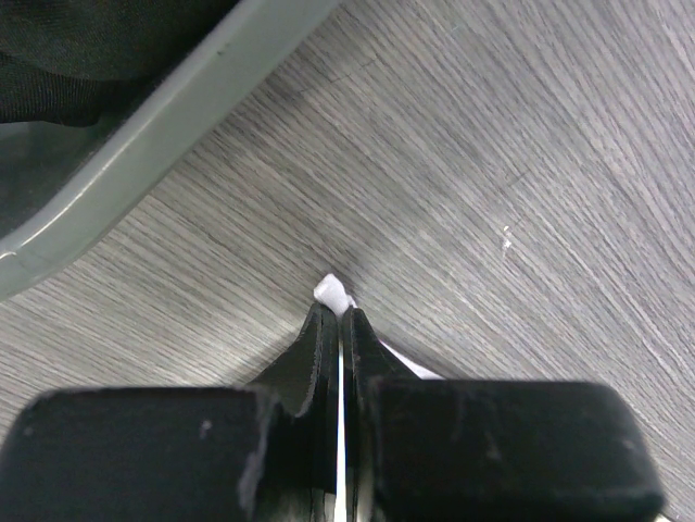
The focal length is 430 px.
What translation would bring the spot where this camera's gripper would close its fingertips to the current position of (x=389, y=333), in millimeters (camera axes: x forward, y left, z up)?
(12, -19, -8)

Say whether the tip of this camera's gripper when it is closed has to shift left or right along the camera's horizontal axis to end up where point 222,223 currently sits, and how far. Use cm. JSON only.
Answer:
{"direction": "left", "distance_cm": 3.6}

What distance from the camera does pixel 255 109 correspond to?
0.12 m

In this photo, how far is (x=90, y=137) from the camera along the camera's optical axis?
0.11m

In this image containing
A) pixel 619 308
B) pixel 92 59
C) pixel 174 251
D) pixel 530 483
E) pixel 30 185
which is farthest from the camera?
pixel 619 308

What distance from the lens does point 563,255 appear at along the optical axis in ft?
0.52

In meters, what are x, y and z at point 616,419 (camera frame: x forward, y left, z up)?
(0.033, -0.021, -0.012)

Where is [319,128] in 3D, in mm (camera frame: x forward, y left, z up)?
(125, 8, 39)

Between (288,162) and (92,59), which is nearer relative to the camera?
(92,59)

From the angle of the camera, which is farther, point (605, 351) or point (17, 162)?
point (605, 351)

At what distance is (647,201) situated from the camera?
0.15 m

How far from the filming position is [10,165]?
108 mm

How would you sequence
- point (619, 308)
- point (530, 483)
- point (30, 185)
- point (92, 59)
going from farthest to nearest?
point (619, 308)
point (30, 185)
point (92, 59)
point (530, 483)

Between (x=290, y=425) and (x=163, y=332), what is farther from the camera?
(x=163, y=332)

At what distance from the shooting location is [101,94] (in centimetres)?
8.5

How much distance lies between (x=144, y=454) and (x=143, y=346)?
0.426 ft

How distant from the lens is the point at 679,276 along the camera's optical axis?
17.1 cm

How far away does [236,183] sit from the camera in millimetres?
128

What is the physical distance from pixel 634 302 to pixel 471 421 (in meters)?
0.18

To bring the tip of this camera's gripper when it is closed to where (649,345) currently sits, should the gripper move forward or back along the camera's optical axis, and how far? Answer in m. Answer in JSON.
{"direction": "forward", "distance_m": 0.037}

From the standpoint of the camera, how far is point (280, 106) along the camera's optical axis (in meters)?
0.12

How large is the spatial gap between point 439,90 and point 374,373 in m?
0.09

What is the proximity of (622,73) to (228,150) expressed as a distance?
0.12 m

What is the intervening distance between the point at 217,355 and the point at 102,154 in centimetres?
10.5

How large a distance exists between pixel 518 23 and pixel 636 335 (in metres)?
0.14

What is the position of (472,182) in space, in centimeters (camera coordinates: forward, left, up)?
(13.9, -4.1, 2.7)

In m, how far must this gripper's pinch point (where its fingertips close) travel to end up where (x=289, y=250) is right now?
0.03
